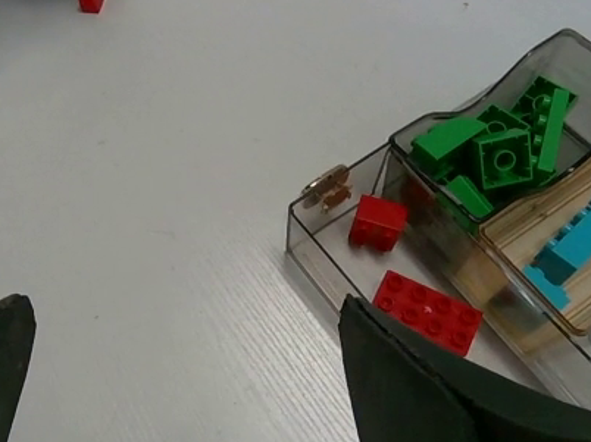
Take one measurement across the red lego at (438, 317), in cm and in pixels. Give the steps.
True size ≈ 6.3 cm
Opposite edges: (380, 288), (474, 335)
Size in pixels = √((474 − 380)² + (335 − 288)²) = 105 px
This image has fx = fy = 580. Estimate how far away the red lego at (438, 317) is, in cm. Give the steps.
Distance from the camera = focal length × true size / size in pixels = 580 × 6.3 / 105 = 34.8 cm
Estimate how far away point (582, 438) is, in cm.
6.1
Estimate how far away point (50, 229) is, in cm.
42.9
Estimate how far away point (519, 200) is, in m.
0.34
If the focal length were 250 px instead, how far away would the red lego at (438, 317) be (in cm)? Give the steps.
Distance from the camera = focal length × true size / size in pixels = 250 × 6.3 / 105 = 15.0 cm
